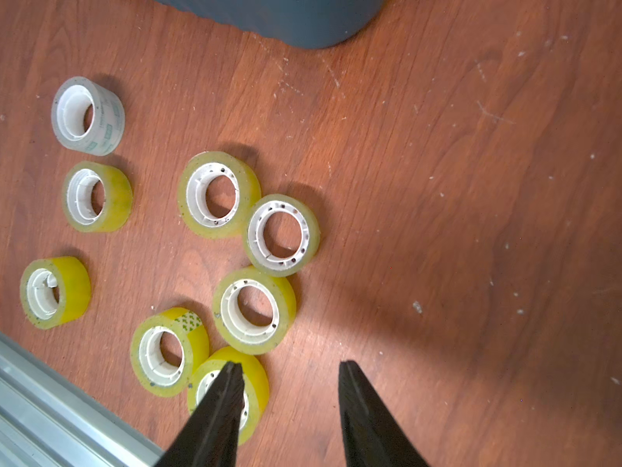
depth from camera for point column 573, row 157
About 0.129 metres
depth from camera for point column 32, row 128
About 0.201 metres
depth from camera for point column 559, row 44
About 0.129 metres
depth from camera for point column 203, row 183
About 0.157 metres
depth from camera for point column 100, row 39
About 0.183 metres
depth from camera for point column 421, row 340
About 0.144 metres
